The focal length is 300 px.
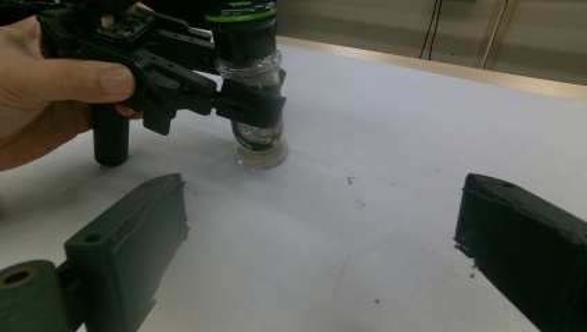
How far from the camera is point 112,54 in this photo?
149 millimetres

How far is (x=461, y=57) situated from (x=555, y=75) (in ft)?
1.101

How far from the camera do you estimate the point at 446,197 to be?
19.3 centimetres

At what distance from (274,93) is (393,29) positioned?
1353mm

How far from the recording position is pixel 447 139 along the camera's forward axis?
0.802 feet

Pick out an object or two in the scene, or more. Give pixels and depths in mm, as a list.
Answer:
- jar (256, 136): 207 mm

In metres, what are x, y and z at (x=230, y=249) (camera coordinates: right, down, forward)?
(-0.035, 0.047, 0.169)

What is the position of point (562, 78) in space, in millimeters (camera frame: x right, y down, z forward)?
(1026, -333, 1137)

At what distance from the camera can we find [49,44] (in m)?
0.158

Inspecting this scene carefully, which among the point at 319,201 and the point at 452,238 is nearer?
the point at 452,238

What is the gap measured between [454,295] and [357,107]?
0.192 meters

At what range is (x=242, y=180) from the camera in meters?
0.215

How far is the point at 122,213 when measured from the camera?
0.220 ft

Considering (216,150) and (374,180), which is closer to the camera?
(374,180)

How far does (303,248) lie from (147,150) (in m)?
0.163

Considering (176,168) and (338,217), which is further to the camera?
(176,168)

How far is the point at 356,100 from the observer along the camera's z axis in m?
0.305

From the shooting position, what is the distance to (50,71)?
14.3 centimetres
